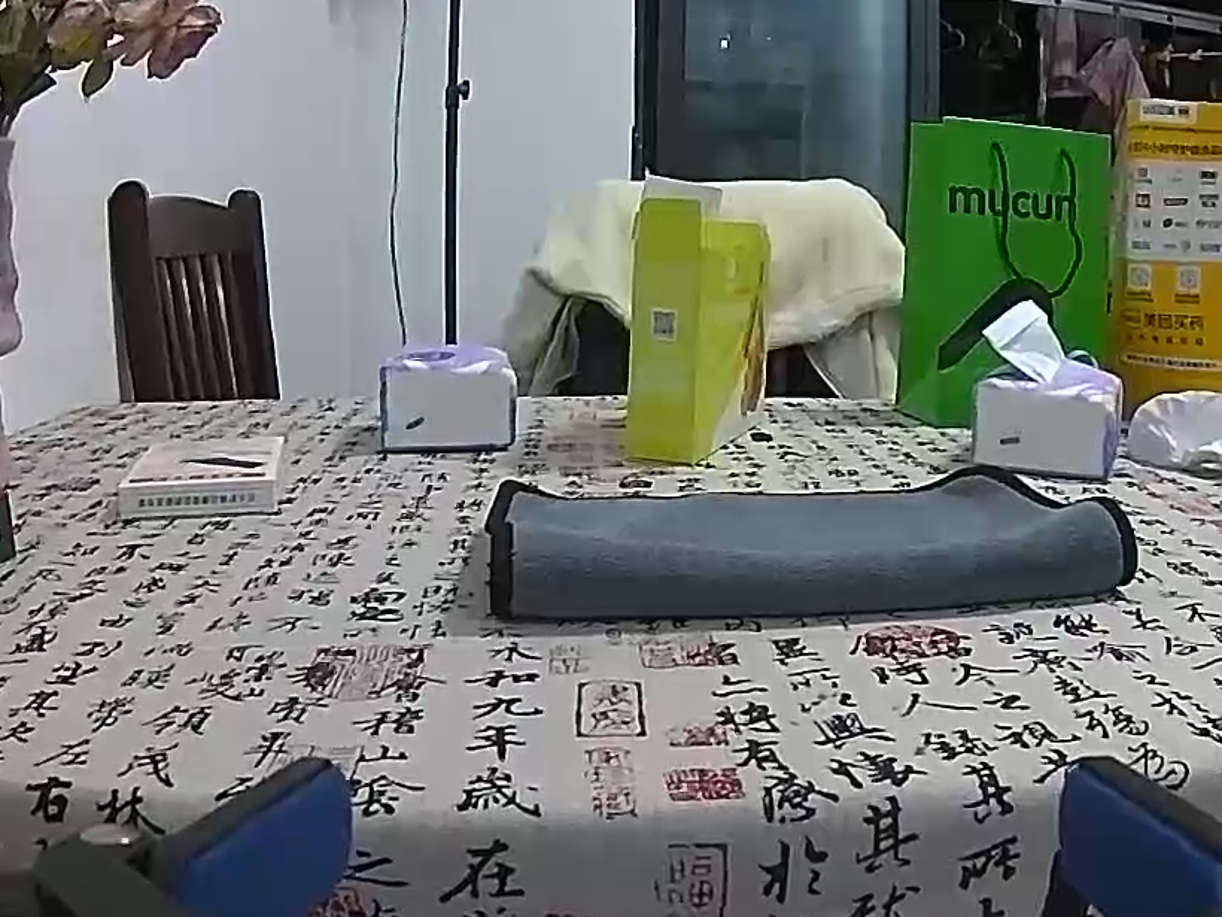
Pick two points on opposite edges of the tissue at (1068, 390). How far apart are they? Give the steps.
Real size: about 10.1 cm
Edges: (979, 383), (1121, 395)
Size in the image = sqrt((1121 - 979)^2 + (395 - 383)^2) = 143 px
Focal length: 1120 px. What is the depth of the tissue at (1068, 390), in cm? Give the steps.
Distance = focal length * real size / size in the image = 1120 * 10.1 / 143 = 79.1 cm
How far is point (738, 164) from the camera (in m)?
2.430
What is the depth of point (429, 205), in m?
2.067
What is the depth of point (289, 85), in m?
1.687
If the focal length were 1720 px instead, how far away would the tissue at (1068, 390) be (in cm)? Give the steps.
Distance = focal length * real size / size in the image = 1720 * 10.1 / 143 = 121.5 cm
